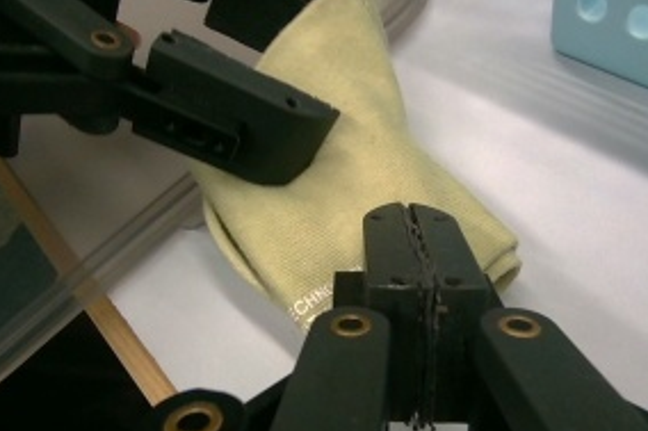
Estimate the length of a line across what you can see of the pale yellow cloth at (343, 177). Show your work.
Real size: about 4.8 cm
Endpoints: (219, 246), (411, 140)
Size in pixels = sqrt((411 - 219)^2 + (246 - 140)^2) = 219 px
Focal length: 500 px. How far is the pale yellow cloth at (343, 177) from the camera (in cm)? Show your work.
Distance from the camera = focal length * real size / size in pixels = 500 * 4.8 / 219 = 11.0 cm
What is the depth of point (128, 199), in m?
0.158
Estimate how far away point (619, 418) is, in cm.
5.0
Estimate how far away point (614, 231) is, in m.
0.122
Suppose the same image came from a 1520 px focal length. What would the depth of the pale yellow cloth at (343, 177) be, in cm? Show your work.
Distance from the camera = focal length * real size / size in pixels = 1520 * 4.8 / 219 = 33.3 cm
